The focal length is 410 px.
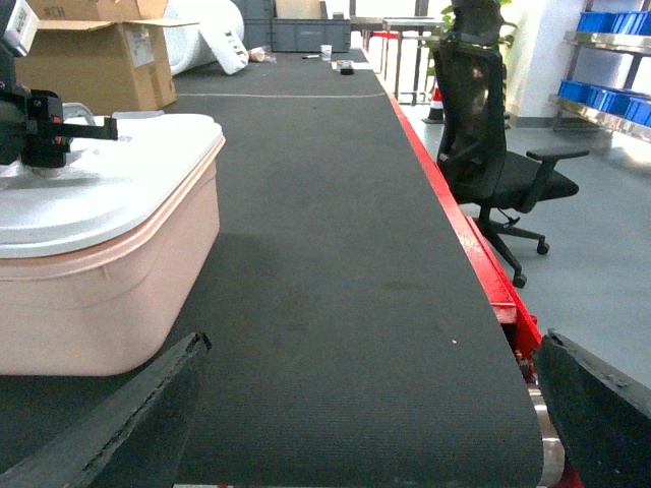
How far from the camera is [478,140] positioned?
1.644 m

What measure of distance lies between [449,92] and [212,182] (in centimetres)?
152.1

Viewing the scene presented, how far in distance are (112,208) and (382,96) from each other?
133.9cm

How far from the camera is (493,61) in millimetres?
1359

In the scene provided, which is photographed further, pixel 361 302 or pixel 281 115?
pixel 281 115

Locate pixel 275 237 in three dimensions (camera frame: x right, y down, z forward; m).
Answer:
(-0.081, -0.024, 0.584)

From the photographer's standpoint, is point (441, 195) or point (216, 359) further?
point (441, 195)

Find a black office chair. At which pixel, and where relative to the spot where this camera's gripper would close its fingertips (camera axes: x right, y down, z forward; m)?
[493,133], offset (0.608, -0.483, 1.448)

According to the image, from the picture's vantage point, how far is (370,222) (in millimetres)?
630

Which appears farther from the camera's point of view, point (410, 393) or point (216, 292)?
point (216, 292)

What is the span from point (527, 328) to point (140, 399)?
42.5 cm

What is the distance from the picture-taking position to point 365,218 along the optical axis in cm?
64.5

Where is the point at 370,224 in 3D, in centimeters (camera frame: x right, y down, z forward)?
(5.9, -4.6, 62.7)

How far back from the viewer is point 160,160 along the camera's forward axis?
385 mm

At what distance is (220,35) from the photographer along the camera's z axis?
1.818 meters

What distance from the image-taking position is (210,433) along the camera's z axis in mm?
330

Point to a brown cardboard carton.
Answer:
(97, 56)

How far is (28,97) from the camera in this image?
30.6cm

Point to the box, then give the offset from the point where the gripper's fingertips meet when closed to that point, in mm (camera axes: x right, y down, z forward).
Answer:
[113, 295], offset (-169, 7, 197)

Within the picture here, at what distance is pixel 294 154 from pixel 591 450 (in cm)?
88.1
